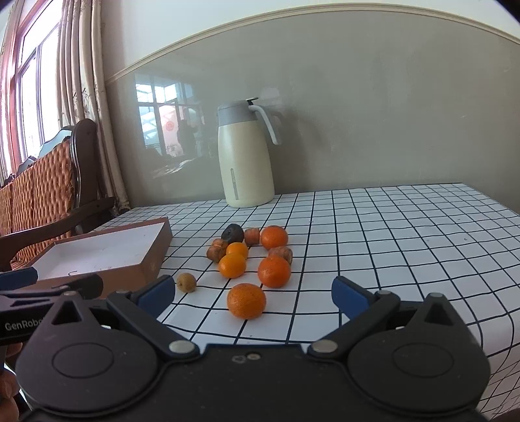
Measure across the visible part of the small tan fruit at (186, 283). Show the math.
Real span: about 2.7 cm
Edge pixels: (186, 272), (186, 293)
Span in pixels = 293 - 272 = 21 px
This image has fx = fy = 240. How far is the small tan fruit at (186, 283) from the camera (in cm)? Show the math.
Depth = focal length * real span / span in pixels = 240 * 2.7 / 21 = 30.9 cm
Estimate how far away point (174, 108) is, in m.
0.723
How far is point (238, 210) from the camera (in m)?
0.614
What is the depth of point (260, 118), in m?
0.615
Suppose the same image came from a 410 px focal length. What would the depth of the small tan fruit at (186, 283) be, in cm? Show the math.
Depth = focal length * real span / span in pixels = 410 * 2.7 / 21 = 52.7 cm
